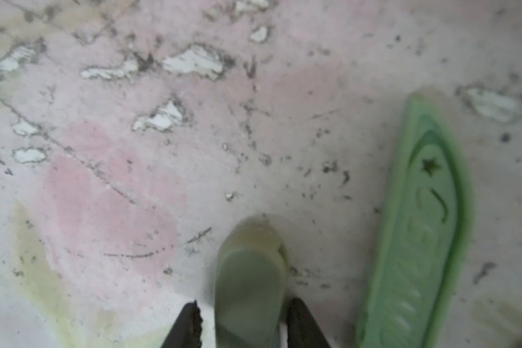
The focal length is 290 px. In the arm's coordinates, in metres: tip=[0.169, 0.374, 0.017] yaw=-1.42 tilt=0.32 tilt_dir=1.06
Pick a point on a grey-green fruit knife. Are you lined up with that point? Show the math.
Grey-green fruit knife: pixel (249, 279)
Where the gripper would land: (241, 320)
Gap right in the image ≈ 0.004 m
Gap up in the image ≈ 0.019 m
Image right, in the arm's axes = (cos(yaw), sin(yaw)) = (cos(-1.42), sin(-1.42)) = (0.150, -0.989)
Image up, in the arm's axes = (-sin(yaw), cos(yaw)) = (0.989, 0.150)
Move = gap right × image right + gap up × image up = 0.004 × (0.150, -0.989) + 0.019 × (0.989, 0.150) = (0.019, -0.001) m
Target = tip + move = (0.169, 0.374) + (0.019, -0.001) = (0.188, 0.373) m
Distance to move = √(0.019² + (-0.001)²) = 0.019 m
Lined up (within 0.02 m)? 0.019 < 0.02, so yes
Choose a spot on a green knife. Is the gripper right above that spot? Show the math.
Green knife: pixel (415, 249)
Where the gripper would land: (241, 320)
Gap right in the image ≈ 0.045 m
Gap up in the image ≈ 0.033 m
Image right, in the arm's axes = (cos(yaw), sin(yaw)) = (cos(-1.42), sin(-1.42)) = (0.150, -0.989)
Image up, in the arm's axes = (-sin(yaw), cos(yaw)) = (0.989, 0.150)
Move = gap right × image right + gap up × image up = 0.045 × (0.150, -0.989) + 0.033 × (0.989, 0.150) = (0.039, -0.040) m
Target = tip + move = (0.169, 0.374) + (0.039, -0.040) = (0.208, 0.334) m
Distance to move = √(0.039² + (-0.040)²) = 0.056 m
Lined up (within 0.02 m)? 0.056 ≥ 0.02, so no
